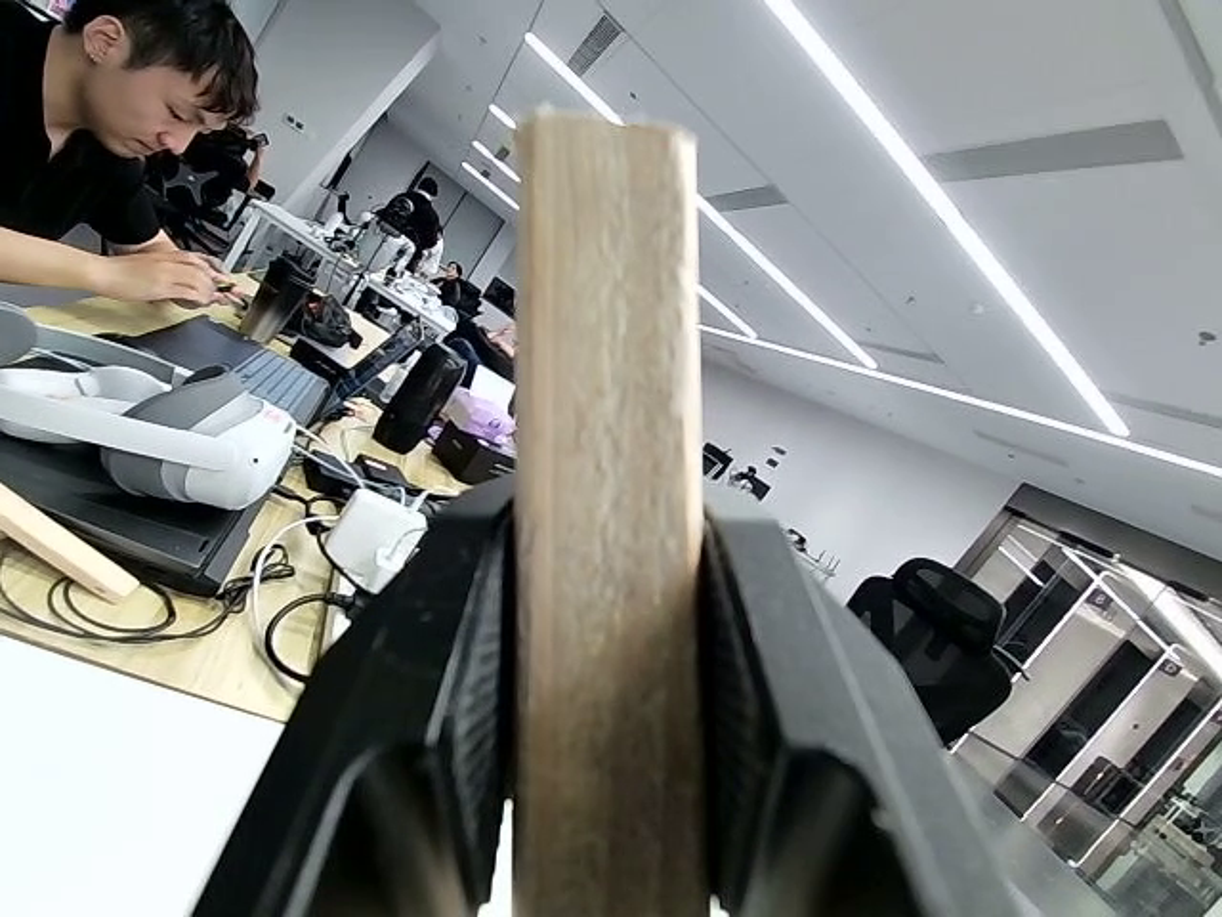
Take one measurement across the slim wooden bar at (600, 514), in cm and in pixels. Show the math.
Physical size ≈ 2.3 cm
Edges: (518, 514), (701, 514)
Apparent size = 701 − 518 = 183 px
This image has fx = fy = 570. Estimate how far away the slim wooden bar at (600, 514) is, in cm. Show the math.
Depth = focal length × physical size ÷ apparent size = 570 × 2.3 ÷ 183 = 7.2 cm
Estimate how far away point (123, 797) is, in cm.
31.9
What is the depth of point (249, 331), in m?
1.174
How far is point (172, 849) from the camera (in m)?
0.313
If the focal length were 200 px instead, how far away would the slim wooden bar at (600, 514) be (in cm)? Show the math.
Depth = focal length × physical size ÷ apparent size = 200 × 2.3 ÷ 183 = 2.5 cm
